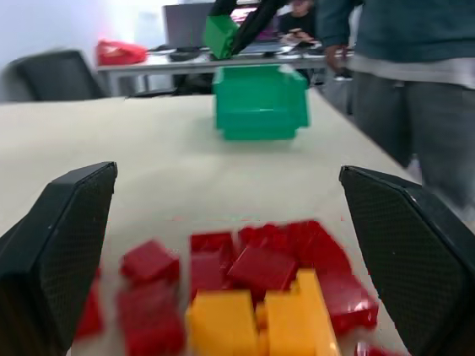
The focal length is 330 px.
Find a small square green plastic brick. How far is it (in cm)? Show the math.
Position in the image: (219, 31)
Opposite edges: (214, 55), (224, 15)
Span in pixels = √((224 − 214)² + (55 − 15)²) = 41 px
Physical span ≈ 4.4 cm
Distance = focal length × physical span ÷ span in pixels = 330 × 4.4 ÷ 41 = 35.4 cm
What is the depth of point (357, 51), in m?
0.929
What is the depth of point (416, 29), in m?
0.836
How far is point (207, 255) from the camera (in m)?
0.229
